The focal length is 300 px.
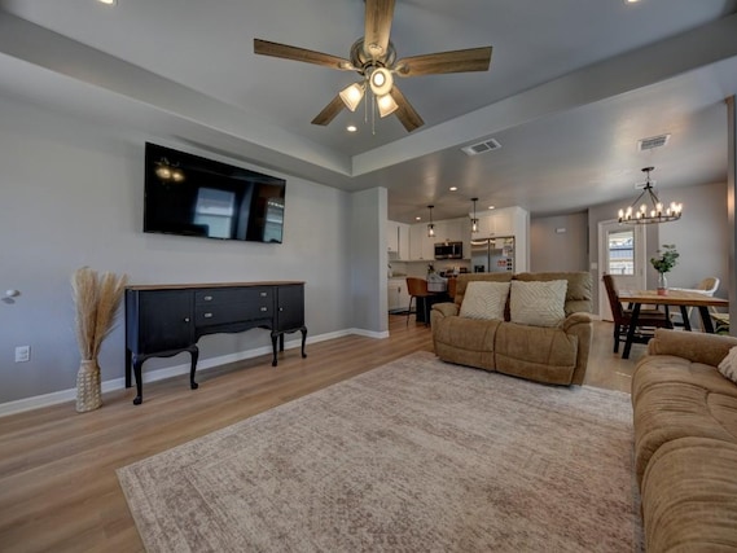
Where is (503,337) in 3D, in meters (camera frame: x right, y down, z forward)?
(1.29, 0.59, 2.93)

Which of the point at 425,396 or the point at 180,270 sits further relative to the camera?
the point at 180,270

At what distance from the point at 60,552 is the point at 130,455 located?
63 cm

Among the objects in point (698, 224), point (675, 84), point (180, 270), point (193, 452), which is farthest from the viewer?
point (698, 224)

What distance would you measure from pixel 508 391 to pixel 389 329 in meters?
3.00

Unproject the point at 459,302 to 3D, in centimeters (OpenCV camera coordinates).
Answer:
(110, 32, 370)

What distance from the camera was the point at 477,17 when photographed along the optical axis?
1.98 meters

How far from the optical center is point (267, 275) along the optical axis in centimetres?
397

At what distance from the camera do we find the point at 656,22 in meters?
2.05

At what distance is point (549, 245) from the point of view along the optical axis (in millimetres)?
7341

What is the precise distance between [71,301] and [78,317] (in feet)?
1.19

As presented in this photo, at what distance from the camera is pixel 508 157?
363cm

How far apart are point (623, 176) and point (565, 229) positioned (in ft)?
9.11

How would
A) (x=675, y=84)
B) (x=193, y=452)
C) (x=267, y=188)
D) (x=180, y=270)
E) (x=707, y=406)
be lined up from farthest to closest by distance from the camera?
(x=267, y=188)
(x=180, y=270)
(x=675, y=84)
(x=193, y=452)
(x=707, y=406)

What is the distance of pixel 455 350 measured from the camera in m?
3.22

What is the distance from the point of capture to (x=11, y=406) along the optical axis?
223 centimetres

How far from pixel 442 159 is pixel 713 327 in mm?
3739

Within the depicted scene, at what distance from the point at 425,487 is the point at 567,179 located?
15.8ft

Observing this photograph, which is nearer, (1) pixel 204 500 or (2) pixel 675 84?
(1) pixel 204 500

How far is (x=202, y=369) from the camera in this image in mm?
3245

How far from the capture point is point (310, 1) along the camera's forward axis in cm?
185

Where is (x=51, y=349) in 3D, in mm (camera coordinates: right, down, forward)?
(-2607, 595, 2403)

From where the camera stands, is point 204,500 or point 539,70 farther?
point 539,70
